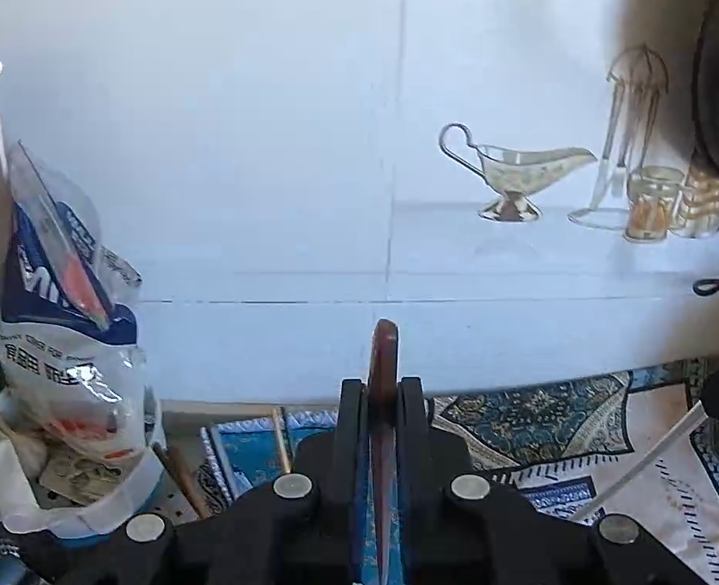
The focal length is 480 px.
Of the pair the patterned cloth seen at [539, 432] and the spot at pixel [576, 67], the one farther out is the patterned cloth seen at [539, 432].
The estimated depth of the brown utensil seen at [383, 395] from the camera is 11.5 centimetres.
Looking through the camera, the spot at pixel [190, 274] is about 39.0 centimetres away.
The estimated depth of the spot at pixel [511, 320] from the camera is 43.3 centimetres.
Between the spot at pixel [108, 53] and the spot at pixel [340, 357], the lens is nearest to the spot at pixel [108, 53].
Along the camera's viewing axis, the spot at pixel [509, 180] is 35.6 centimetres out.
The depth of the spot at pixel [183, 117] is 31.7 centimetres.
